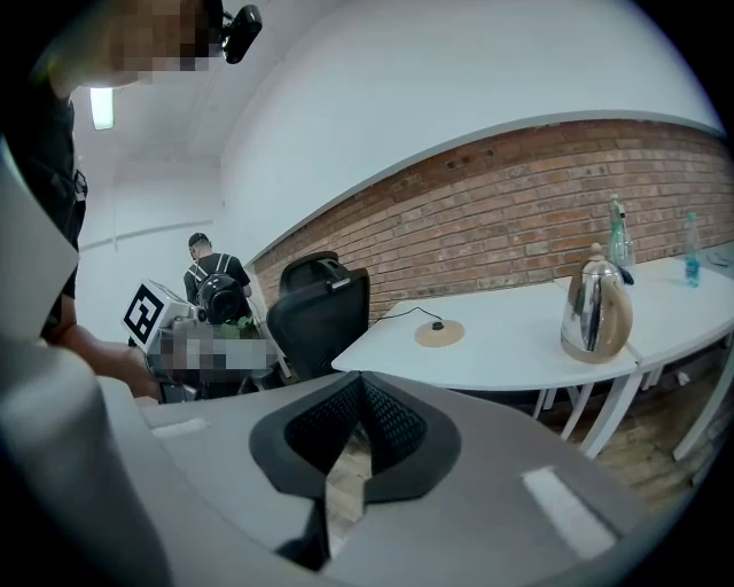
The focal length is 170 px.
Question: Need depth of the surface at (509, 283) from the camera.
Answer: 67.8 cm

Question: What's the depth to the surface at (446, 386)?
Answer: 33.4 cm

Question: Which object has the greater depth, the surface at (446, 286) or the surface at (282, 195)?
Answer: the surface at (282, 195)

